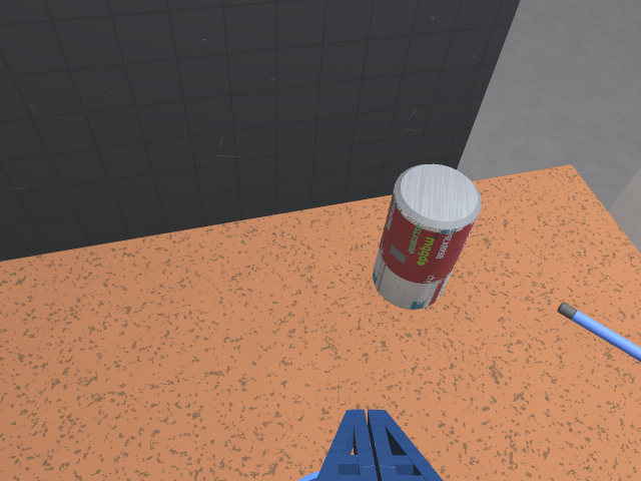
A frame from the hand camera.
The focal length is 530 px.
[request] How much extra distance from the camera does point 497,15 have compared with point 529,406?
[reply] 23.9 cm.
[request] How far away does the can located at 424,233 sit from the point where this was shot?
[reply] 38.8 cm.
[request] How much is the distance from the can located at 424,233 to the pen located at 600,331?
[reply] 20.3 cm.
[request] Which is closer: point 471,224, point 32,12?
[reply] Point 471,224.
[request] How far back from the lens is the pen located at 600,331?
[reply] 46.4 cm.
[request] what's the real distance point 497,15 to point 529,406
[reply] 48.2 cm.
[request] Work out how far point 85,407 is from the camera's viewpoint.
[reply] 40.4 cm.
